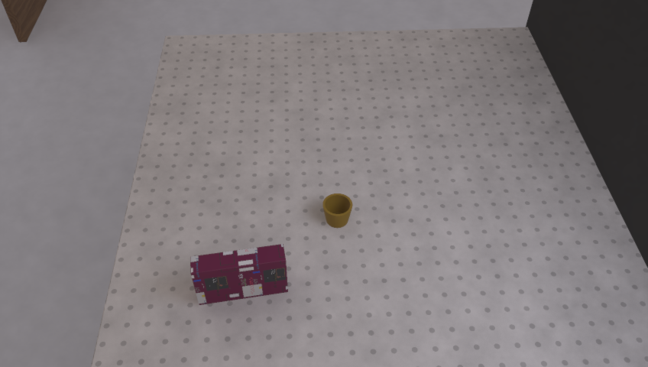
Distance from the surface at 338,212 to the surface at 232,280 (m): 0.25
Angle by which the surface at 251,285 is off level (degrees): 90
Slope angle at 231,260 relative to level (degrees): 0
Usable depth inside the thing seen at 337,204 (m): 0.04
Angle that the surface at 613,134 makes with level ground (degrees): 90
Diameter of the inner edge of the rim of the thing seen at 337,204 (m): 0.04
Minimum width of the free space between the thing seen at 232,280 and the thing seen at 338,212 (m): 0.12
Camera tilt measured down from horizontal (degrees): 47
